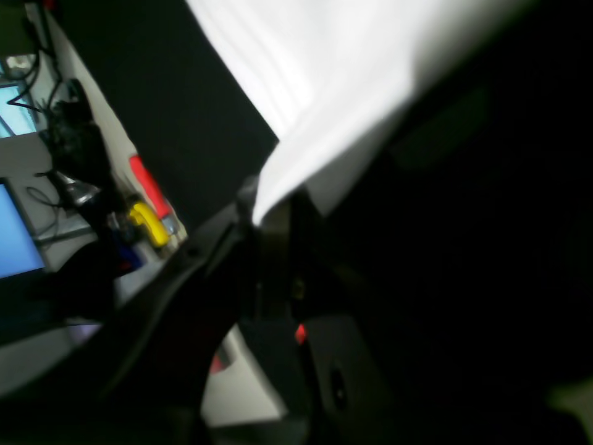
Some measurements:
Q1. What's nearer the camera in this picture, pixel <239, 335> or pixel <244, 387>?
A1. I'd say pixel <239, 335>.

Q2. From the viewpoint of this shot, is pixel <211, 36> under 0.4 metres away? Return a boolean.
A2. True

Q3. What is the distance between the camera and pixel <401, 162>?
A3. That's 0.130 metres.

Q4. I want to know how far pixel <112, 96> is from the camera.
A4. It's about 0.372 metres away.

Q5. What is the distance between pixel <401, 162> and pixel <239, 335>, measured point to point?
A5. They're about 0.247 metres apart.

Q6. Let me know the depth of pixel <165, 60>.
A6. 0.238 metres.

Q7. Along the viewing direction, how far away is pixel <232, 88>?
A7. That's 0.189 metres.

